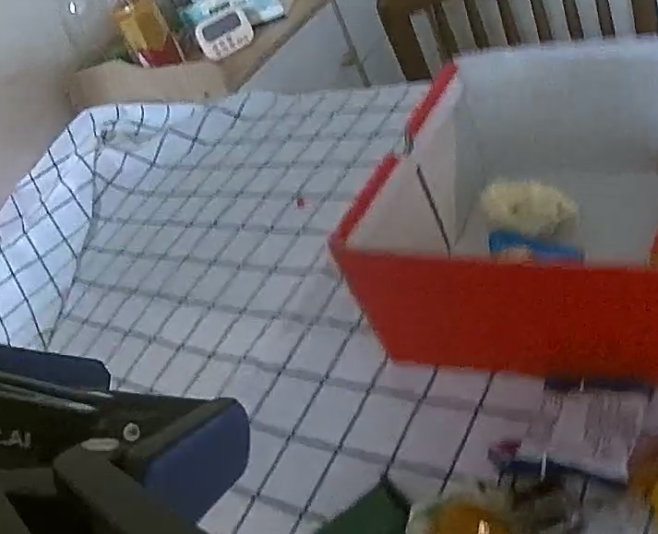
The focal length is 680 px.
### Length of the straight line joining pixel (77,66) and pixel (565,342) (centimeters)?
93.7 centimeters.

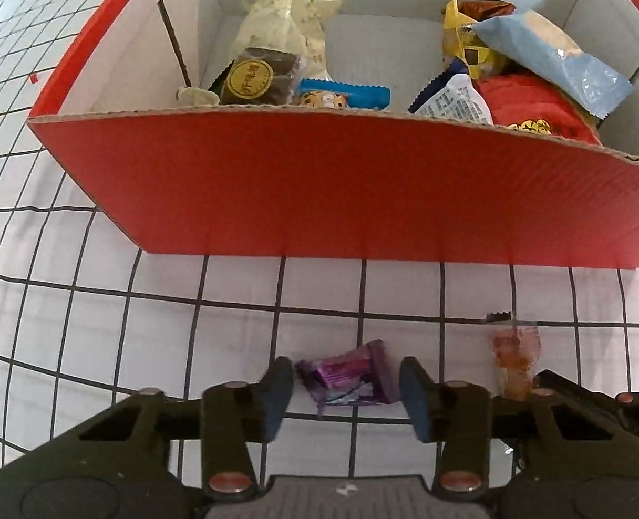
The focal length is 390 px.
### Length of the straight line joining pixel (363,146) and pixel (365,366) (centimeters)?
9.9 centimeters.

